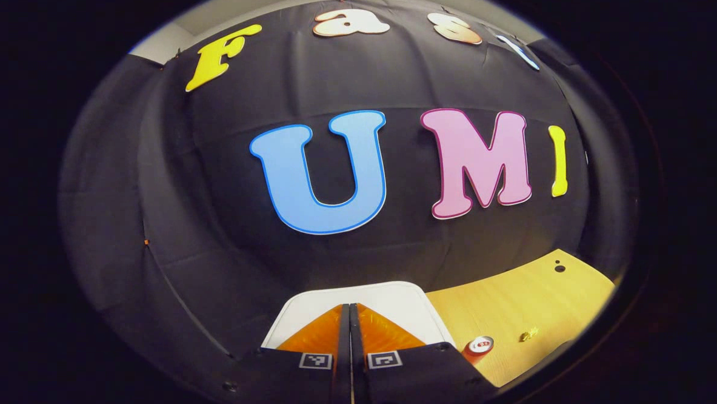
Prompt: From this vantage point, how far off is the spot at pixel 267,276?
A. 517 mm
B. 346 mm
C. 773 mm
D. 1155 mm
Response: A

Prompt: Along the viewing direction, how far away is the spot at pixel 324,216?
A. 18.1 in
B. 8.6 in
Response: A

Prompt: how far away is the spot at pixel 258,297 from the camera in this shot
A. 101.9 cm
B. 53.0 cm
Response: B

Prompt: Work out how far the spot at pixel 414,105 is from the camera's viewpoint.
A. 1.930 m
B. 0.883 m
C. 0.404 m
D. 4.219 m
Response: C

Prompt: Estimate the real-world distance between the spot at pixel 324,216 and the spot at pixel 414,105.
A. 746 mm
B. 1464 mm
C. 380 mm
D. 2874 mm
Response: C

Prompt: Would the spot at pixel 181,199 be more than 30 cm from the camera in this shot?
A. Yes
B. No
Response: A

